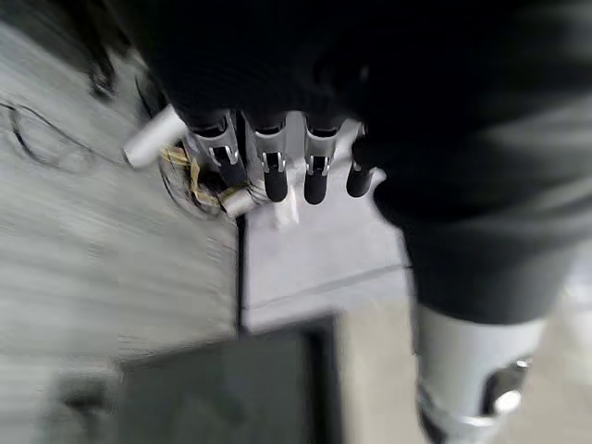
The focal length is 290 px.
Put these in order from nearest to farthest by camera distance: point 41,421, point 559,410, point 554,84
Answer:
point 554,84 → point 559,410 → point 41,421

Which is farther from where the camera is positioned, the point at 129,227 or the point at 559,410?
the point at 129,227

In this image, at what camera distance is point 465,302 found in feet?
0.267

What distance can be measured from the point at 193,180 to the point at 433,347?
1034 mm

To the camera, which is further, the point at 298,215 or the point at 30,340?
the point at 298,215

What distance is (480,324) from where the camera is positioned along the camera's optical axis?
0.081 meters

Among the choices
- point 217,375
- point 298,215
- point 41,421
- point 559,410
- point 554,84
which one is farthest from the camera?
point 298,215

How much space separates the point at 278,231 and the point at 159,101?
1.944ft

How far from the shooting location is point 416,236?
7.5cm

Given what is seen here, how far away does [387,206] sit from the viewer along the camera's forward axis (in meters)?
0.079

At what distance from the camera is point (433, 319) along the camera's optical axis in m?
0.090

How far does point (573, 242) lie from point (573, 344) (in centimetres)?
19.4

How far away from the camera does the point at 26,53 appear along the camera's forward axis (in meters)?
0.676

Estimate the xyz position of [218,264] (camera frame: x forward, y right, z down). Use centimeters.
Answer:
(100.7, -28.9, 8.7)

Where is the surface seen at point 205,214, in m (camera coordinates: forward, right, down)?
(1.017, -0.337, -0.088)

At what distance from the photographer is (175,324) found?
2.671 feet

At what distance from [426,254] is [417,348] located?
0.045m

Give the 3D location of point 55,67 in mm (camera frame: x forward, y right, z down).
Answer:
(721, -620, -431)

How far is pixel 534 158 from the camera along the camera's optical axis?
0.176 ft

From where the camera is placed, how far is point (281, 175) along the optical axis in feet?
0.560

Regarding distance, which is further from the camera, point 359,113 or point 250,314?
point 250,314

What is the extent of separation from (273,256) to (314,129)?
2.786ft

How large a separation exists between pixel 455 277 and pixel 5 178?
2.722ft
